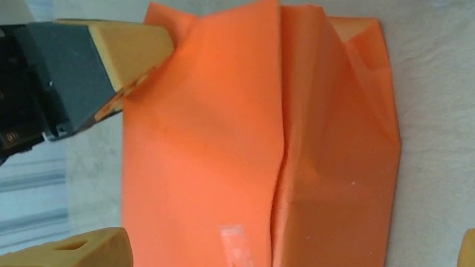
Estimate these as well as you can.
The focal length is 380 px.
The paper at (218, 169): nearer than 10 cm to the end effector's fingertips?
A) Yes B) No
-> A
